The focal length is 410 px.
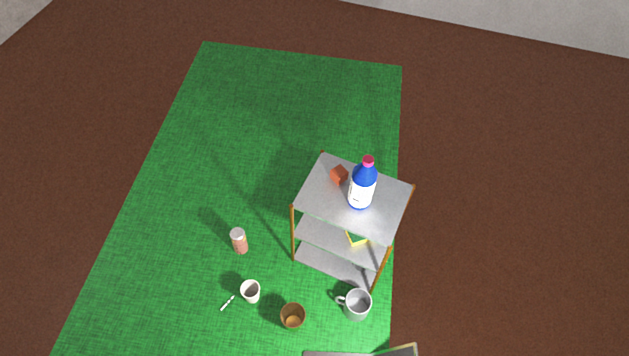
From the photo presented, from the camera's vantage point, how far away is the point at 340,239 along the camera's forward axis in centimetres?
136.3

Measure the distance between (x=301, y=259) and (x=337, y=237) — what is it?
0.230 metres

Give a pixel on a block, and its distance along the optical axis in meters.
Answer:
(339, 174), 1.223 meters

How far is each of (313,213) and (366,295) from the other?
40.4cm

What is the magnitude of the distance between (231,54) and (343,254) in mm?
1365

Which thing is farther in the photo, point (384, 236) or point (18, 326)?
point (18, 326)

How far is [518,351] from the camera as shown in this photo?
2.197 m

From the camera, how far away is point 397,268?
2.443m

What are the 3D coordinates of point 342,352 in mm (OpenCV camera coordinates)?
(92, 579, 1345)

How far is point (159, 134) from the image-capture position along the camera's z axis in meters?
1.859

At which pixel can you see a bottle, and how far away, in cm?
(362,184), 108.8 cm

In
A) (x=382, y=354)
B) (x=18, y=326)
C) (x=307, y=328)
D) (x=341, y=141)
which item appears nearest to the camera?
(x=382, y=354)

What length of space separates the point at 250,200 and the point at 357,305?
1.961 ft

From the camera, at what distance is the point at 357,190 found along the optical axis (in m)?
1.123

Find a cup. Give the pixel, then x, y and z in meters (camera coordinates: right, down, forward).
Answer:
(293, 316), at (-0.074, 0.482, 1.414)

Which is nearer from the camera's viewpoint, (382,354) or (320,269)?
(382,354)

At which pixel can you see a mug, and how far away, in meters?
[356, 304], 1.445 meters

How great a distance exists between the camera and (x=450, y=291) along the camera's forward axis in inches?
93.42

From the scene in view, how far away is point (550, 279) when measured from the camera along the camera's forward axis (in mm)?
2434

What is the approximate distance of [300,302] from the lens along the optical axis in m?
1.447

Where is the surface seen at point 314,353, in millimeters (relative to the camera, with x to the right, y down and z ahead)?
(-1, 580, 1341)
